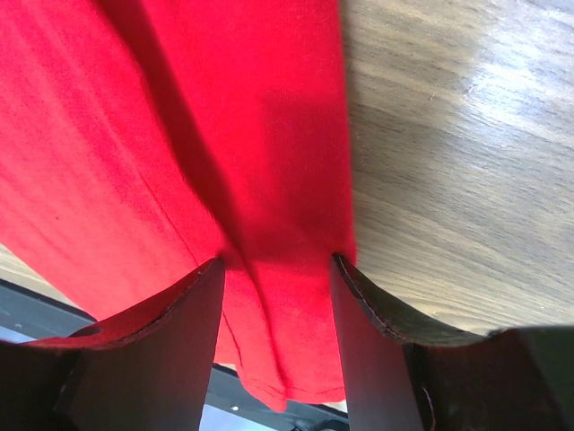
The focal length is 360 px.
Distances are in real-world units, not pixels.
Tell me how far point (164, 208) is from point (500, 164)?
0.395ft

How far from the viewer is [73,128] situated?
0.127 meters

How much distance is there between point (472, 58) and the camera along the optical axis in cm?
8.2

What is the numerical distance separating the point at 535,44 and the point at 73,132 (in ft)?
0.468

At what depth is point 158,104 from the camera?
111 mm

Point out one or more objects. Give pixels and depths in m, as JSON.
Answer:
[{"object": "red cloth", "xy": [135, 135], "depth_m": 0.120}]

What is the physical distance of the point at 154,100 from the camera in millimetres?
110

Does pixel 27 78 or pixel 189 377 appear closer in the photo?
pixel 189 377

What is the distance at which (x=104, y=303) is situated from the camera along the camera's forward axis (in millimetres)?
244

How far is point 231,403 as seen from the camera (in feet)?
1.228

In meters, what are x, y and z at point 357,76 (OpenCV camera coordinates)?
(0.018, -0.037, 0.092)

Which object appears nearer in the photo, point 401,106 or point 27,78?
point 401,106

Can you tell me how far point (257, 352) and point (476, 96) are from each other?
186mm

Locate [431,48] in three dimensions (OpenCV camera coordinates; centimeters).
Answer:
(3.4, -4.0, 8.3)

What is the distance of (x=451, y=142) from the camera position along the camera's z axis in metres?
0.099

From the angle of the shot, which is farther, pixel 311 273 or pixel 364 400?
pixel 311 273

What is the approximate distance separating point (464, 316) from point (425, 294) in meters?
0.023

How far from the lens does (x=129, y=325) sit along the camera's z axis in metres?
0.078
